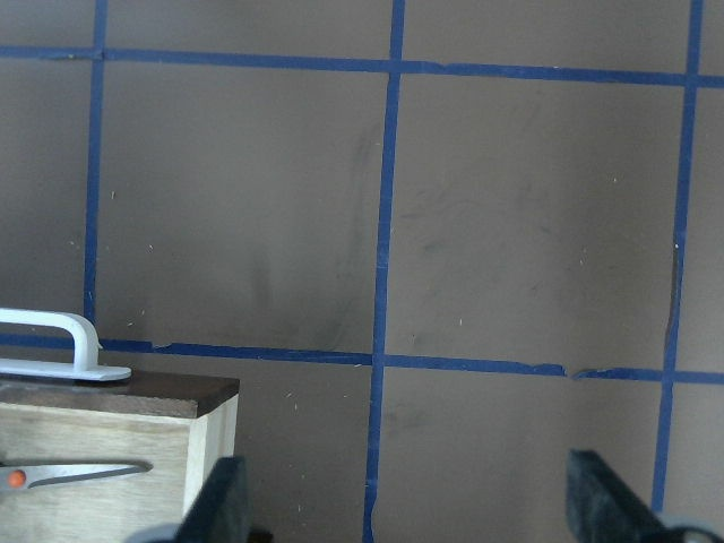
(1) What depth would a depth sensor at the camera report for point (28, 462)?
A) 6.7 inches
B) 12.9 inches
Solution: B)
(2) Tell me the distance from the camera to point (250, 52).
A) 35.9 inches
B) 16.7 inches
Solution: B)
(3) Give me the depth of point (44, 109).
A) 30.0 inches
B) 17.0 inches
C) 53.0 inches
D) 93.6 inches
Solution: B)
